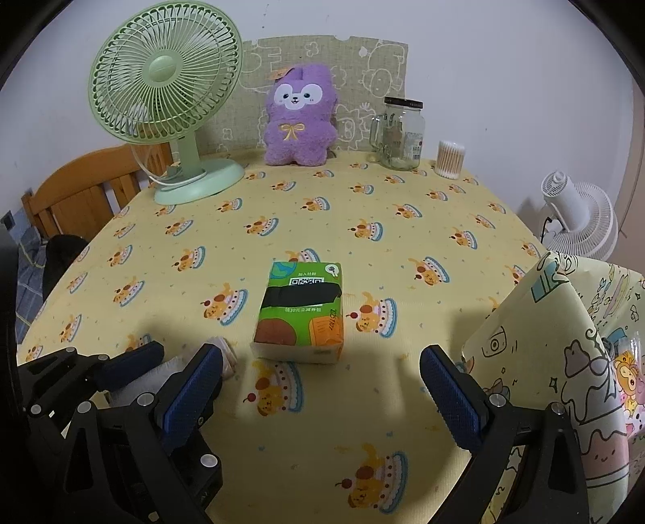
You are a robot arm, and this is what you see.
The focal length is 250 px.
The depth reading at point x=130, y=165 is 46 cm.
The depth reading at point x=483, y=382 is 11 cm.
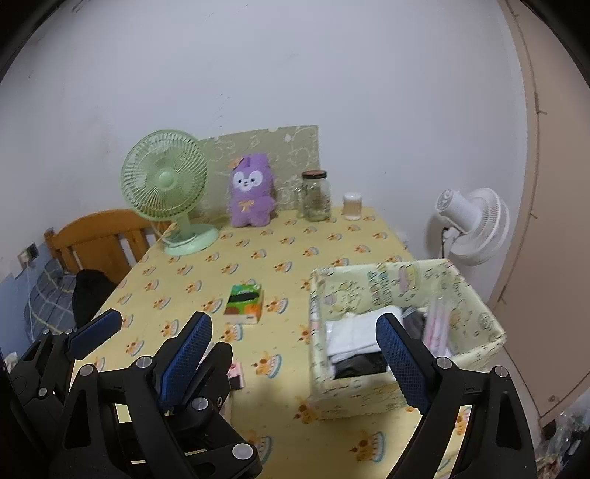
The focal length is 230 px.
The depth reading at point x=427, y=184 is 71 cm.
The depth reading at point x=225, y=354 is 11 cm.
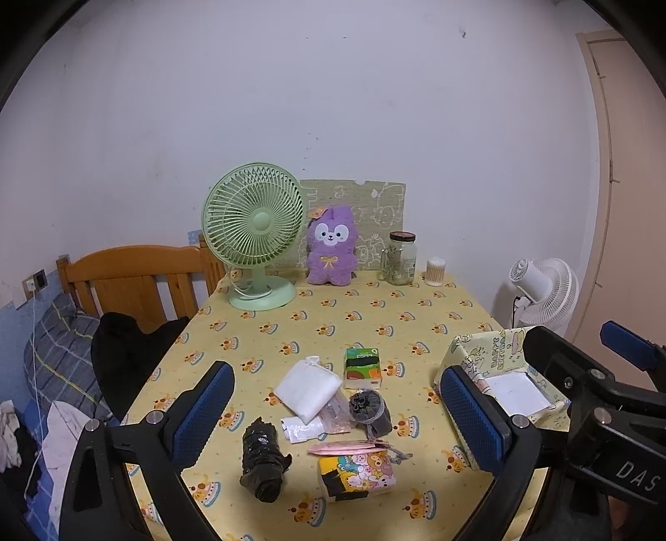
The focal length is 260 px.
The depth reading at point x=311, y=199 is 71 cm.
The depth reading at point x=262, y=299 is 59 cm.
